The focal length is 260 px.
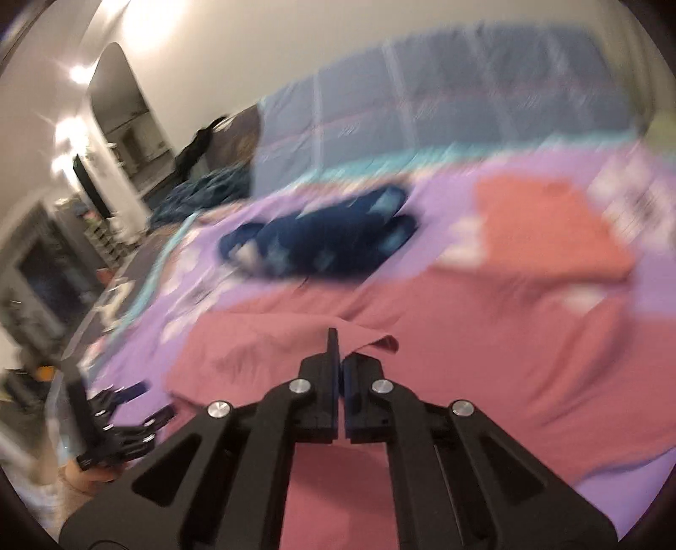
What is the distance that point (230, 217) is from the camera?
69.3 centimetres

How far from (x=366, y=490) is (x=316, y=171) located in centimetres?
81.7

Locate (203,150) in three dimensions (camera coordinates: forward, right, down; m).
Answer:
(1.151, -0.724, -0.628)

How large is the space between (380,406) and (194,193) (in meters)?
1.20

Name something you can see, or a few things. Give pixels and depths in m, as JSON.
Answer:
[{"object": "folded orange garment", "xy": [549, 229], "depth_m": 0.219}]

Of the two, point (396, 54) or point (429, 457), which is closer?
point (429, 457)

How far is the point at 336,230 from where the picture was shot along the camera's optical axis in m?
0.30

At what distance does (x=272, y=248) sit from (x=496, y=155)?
600 millimetres

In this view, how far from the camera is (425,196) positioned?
1.553 ft

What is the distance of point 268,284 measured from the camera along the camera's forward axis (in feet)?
1.34

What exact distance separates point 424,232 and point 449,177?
0.23 meters

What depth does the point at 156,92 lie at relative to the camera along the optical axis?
1165 millimetres

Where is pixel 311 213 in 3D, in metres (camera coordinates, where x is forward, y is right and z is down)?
(0.333, -0.035, -0.072)

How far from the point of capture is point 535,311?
17.0 centimetres

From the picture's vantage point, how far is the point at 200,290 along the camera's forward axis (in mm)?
542

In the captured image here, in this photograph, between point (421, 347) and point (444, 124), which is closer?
point (421, 347)

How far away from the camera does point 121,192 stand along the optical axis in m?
2.16
